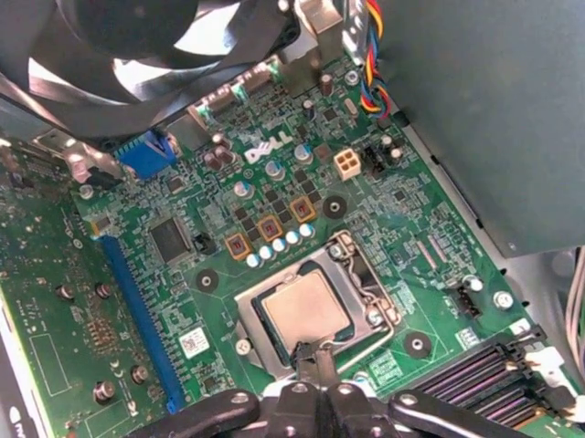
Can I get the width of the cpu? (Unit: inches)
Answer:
1.3
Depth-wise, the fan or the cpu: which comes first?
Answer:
fan
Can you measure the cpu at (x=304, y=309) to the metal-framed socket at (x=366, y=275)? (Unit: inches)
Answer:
1.3
